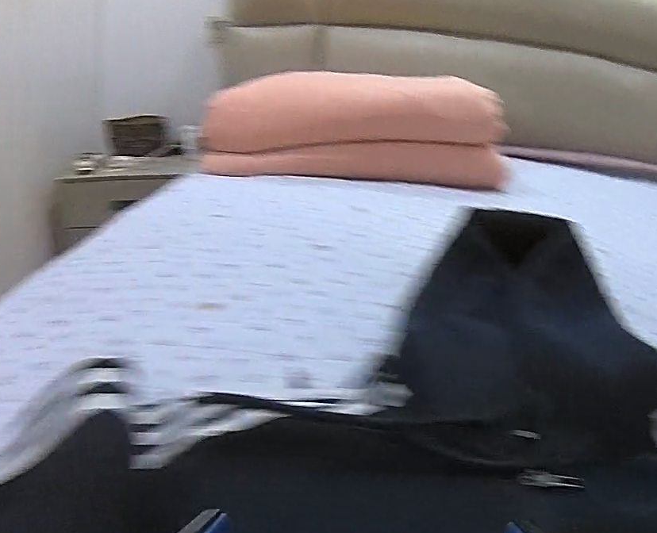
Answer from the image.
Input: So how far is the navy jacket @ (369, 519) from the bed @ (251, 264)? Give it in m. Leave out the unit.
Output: 0.41
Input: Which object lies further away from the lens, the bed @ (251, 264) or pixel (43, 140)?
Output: pixel (43, 140)
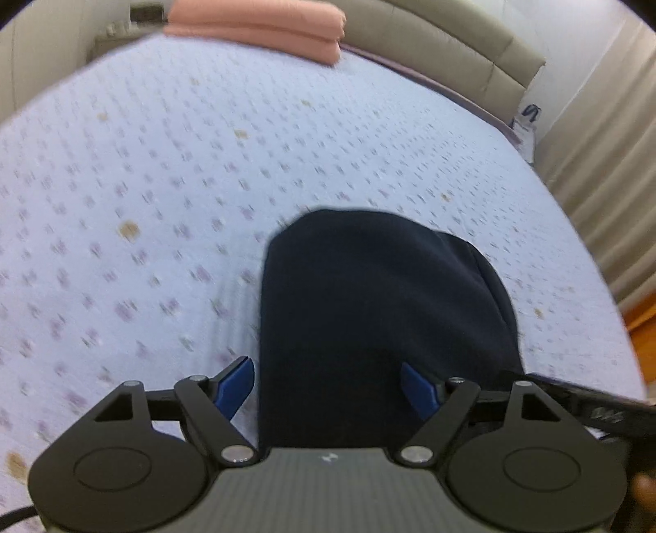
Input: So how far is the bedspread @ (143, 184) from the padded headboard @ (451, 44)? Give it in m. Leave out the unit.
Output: 1.55
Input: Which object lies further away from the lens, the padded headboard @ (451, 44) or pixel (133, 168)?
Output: padded headboard @ (451, 44)
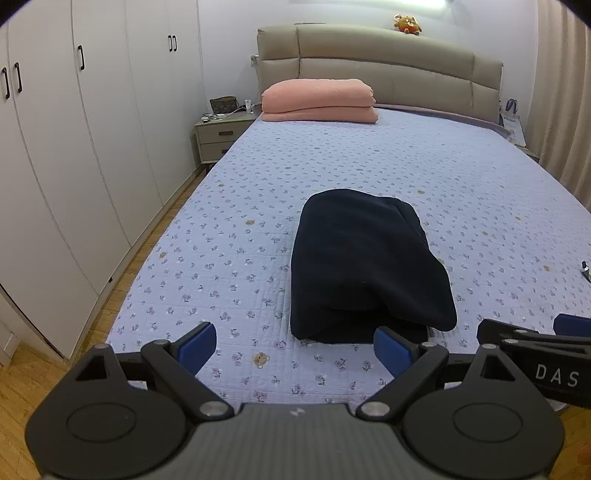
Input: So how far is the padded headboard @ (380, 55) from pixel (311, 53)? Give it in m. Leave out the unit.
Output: 0.46
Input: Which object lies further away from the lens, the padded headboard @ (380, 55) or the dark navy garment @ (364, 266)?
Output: padded headboard
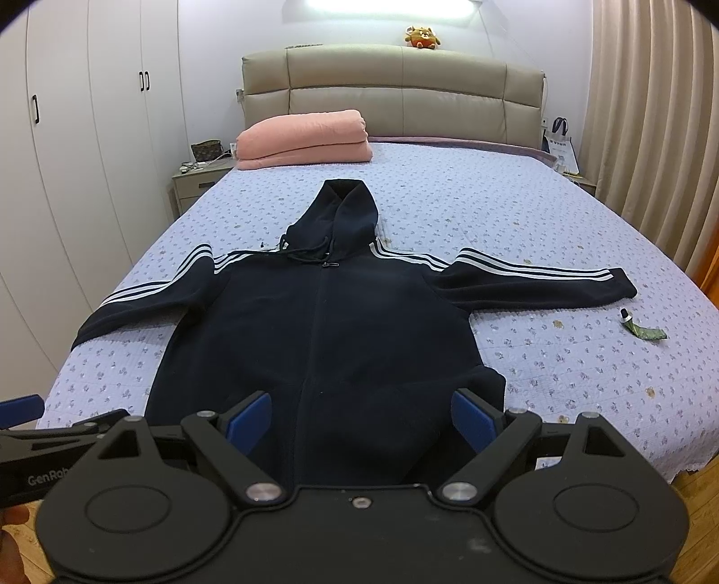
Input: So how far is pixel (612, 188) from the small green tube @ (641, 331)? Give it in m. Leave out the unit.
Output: 1.57
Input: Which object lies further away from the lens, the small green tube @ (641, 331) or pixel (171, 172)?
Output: pixel (171, 172)
